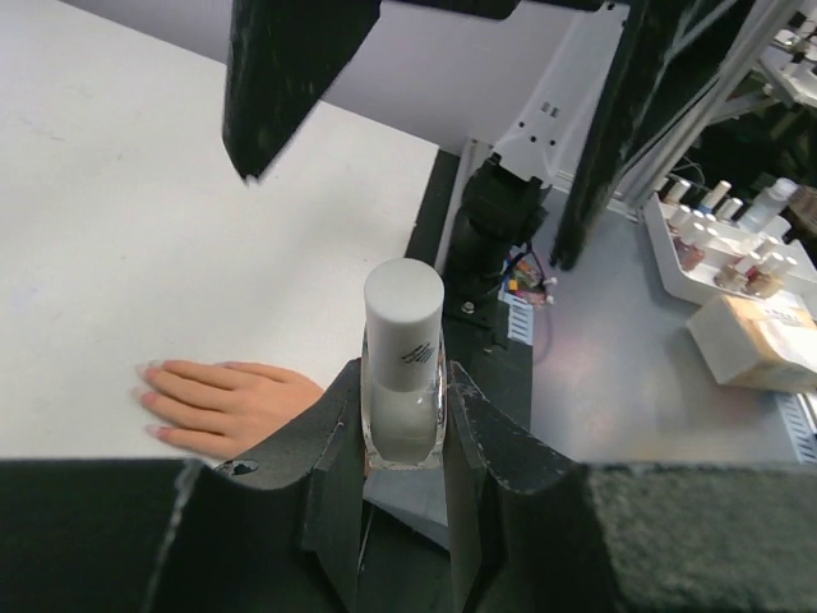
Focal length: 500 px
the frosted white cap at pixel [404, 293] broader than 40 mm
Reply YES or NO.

NO

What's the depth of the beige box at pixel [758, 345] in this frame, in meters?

0.561 m

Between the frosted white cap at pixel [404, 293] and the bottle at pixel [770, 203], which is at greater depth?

The bottle

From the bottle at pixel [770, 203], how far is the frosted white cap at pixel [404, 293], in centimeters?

90.8 cm

